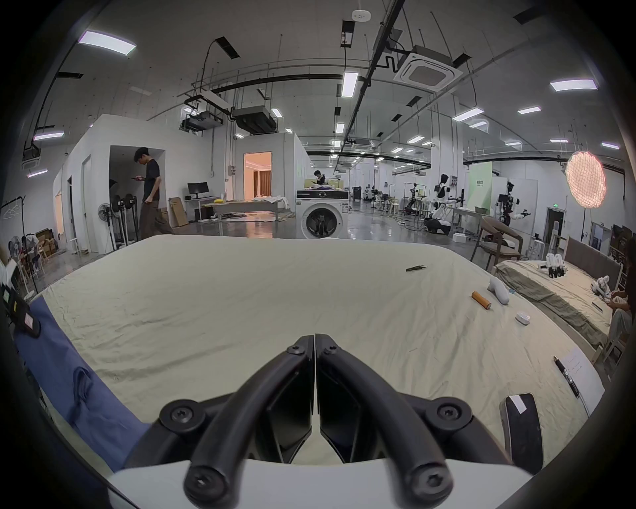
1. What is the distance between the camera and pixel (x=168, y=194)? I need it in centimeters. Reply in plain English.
Pixel (x=168, y=194) appears at a camera distance of 418.2 cm.
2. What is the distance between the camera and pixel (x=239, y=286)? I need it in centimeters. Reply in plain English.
Pixel (x=239, y=286) appears at a camera distance of 49.6 cm.
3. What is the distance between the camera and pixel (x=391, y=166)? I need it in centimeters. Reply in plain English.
Pixel (x=391, y=166) appears at a camera distance of 695.7 cm.
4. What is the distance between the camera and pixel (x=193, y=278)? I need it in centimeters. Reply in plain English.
Pixel (x=193, y=278) appears at a camera distance of 51.8 cm.
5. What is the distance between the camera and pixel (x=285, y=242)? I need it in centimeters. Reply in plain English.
Pixel (x=285, y=242) appears at a camera distance of 92.7 cm.
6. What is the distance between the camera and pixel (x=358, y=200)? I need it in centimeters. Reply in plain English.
Pixel (x=358, y=200) appears at a camera distance of 715.4 cm.
